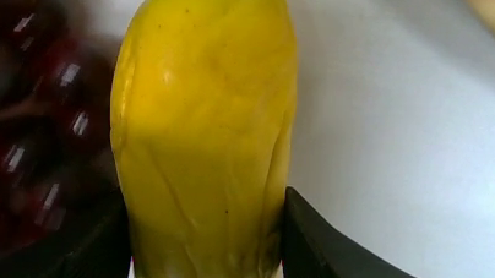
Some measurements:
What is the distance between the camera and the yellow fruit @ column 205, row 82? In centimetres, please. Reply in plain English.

That's 11.0 cm.

